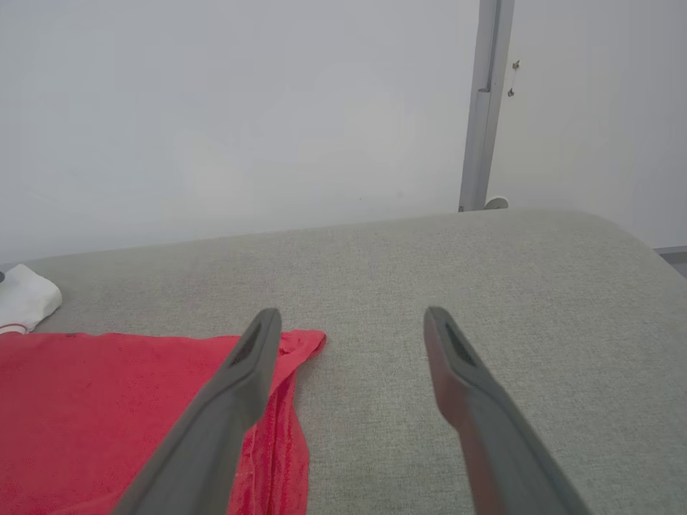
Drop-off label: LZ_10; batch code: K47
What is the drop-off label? The drop-off label is LZ_10.
What's nearer the camera in this picture, pixel (375, 89) or pixel (183, 314)? Pixel (183, 314).
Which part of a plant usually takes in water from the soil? The roots
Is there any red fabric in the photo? Yes, there is a piece of red fabric.
Would the vertical grey post near (484, 108) be farther from the viewpoint than pixel (574, 461)? Yes.
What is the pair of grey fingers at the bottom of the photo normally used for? They are used for gripping and picking up objects.
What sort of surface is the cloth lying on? A flat grey surface with rounded corners
How much further from the camera does pixel (81, 187) appear to be than pixel (549, 406)? (Unit: inches) Roughly 13.1 inches.
